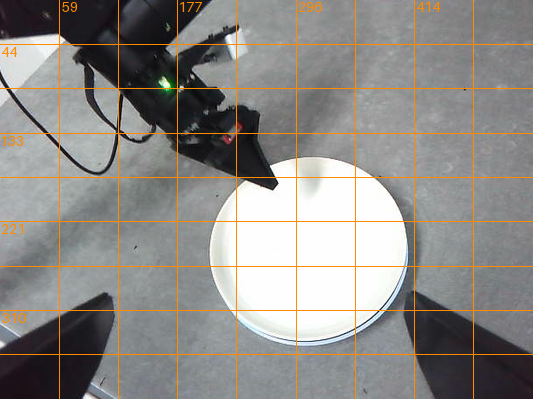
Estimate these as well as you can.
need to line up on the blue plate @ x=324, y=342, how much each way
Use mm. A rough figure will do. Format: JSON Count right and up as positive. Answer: {"right_mm": 60, "up_mm": -178}
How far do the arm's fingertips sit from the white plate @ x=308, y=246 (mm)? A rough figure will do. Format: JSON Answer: {"answer_mm": 321}
